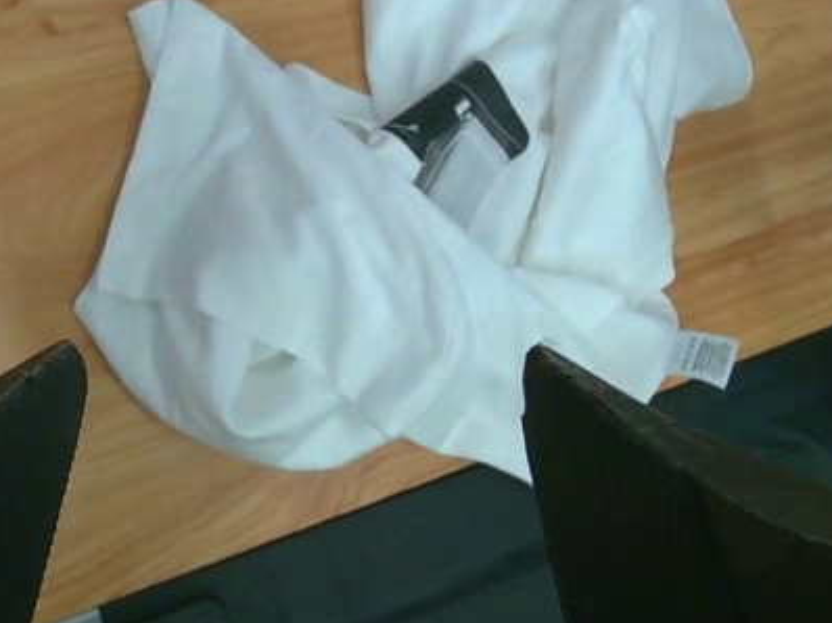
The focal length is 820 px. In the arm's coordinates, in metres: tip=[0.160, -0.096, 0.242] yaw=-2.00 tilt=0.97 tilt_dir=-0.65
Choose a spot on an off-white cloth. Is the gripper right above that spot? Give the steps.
Off-white cloth: pixel (281, 295)
Spot straight below the gripper: (154, 330)
Offset right in the image ≈ 0.050 m
Offset up in the image ≈ 0.015 m
Image right, in the arm's axes = (cos(yaw), sin(yaw)) = (cos(-2.00), sin(-2.00)) = (-0.416, -0.909)
Image up, in the arm's axes = (-sin(yaw), cos(yaw)) = (0.909, -0.416)
Move = offset right × image right + offset up × image up = 0.050 × (-0.416, -0.909) + 0.015 × (0.909, -0.416) = (-0.007, -0.052) m
New position = tip + move = (0.160, -0.096) + (-0.007, -0.052) = (0.153, -0.148) m
Length of the move = √((-0.007)² + (-0.052)²) = 0.052 m
Lined up (within 0.02 m)? 0.052 ≥ 0.02, so no
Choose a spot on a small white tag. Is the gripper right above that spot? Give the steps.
Small white tag: pixel (703, 358)
Spot straight below the gripper: (154, 330)
Offset right in the image ≈ 0.277 m
Offset up in the image ≈ -0.015 m
Image right, in the arm's axes = (cos(yaw), sin(yaw)) = (cos(-2.00), sin(-2.00)) = (-0.416, -0.909)
Image up, in the arm's axes = (-sin(yaw), cos(yaw)) = (0.909, -0.416)
Move = offset right × image right + offset up × image up = 0.277 × (-0.416, -0.909) + (-0.015) × (0.909, -0.416) = (-0.129, -0.246) m
New position = tip + move = (0.160, -0.096) + (-0.129, -0.246) = (0.031, -0.342) m
Length of the move = √((-0.129)² + (-0.246)²) = 0.278 m
Lined up (within 0.02 m)? 0.278 ≥ 0.02, so no
